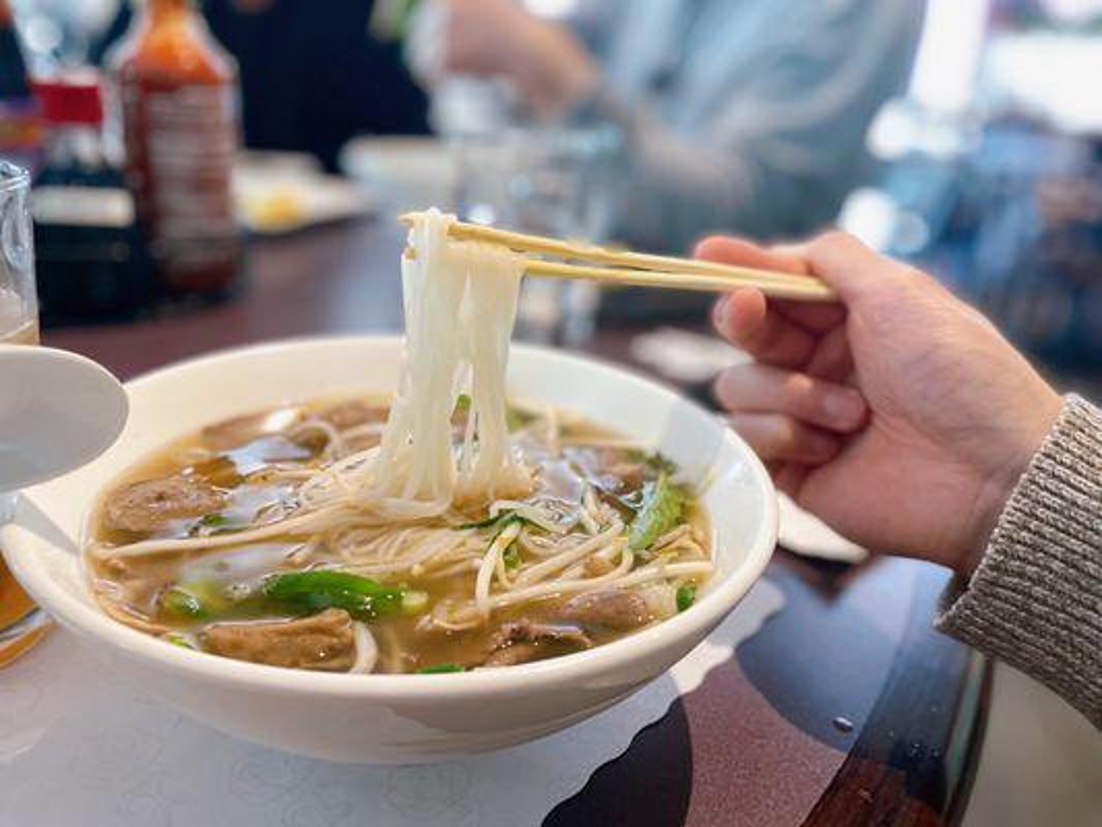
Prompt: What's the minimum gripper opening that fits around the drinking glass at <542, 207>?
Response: The width of the drinking glass at <542, 207> is 9.1 cm.

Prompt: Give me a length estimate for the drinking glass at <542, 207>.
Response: The maximum extent of the drinking glass at <542, 207> is roughly 13.1 cm.

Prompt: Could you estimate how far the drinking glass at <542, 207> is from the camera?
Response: The picture puts the drinking glass at <542, 207> at a depth of 79.5 cm.

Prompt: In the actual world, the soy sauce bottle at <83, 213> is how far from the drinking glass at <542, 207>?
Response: The distance of the soy sauce bottle at <83, 213> from the drinking glass at <542, 207> is about 25.7 cm.

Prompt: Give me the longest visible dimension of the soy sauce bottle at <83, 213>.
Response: The length of the soy sauce bottle at <83, 213> is about 12.7 cm.

